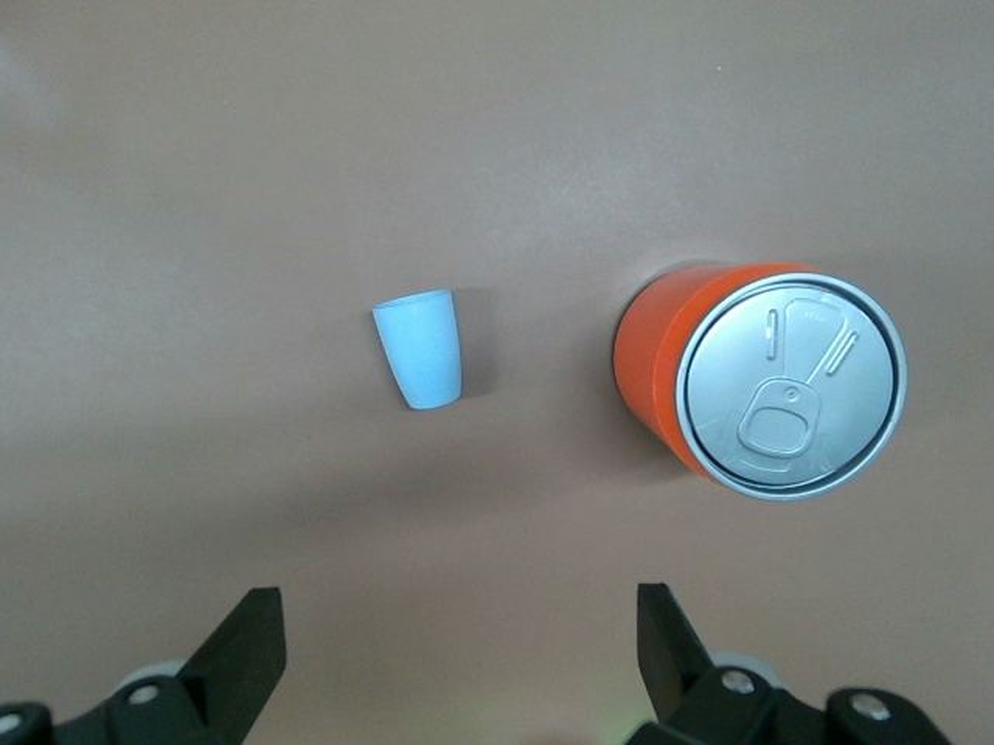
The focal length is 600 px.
Q1. How should the gripper move laterally to line up with the can @ (x=764, y=371): to the right or to the left?
A1. Right

Q2. In the frame, is the can @ (x=764, y=371) to the right or to the left of the light-blue cup @ (x=415, y=325)?
A2. Right

Q3. Gripper should avoid the light-blue cup @ (x=415, y=325). Up or down in the image?
A3. Down

